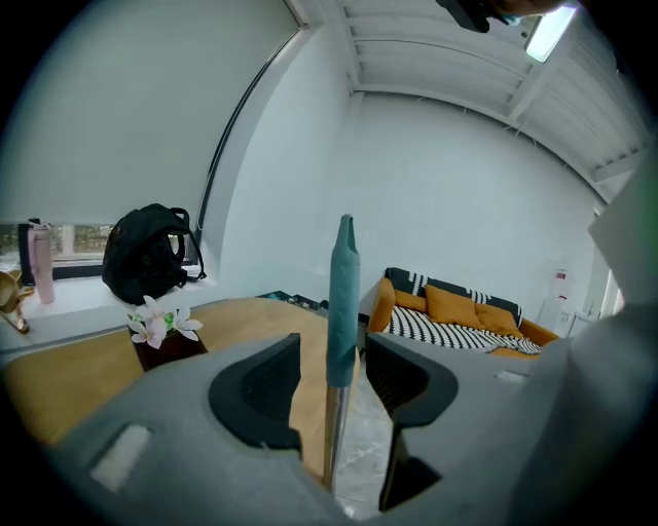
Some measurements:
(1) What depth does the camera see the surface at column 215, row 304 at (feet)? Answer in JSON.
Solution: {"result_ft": 1.5}
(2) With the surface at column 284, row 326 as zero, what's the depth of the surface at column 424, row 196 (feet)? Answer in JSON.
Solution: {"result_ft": 2.8}
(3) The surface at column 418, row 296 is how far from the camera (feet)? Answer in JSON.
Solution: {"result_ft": 4.1}
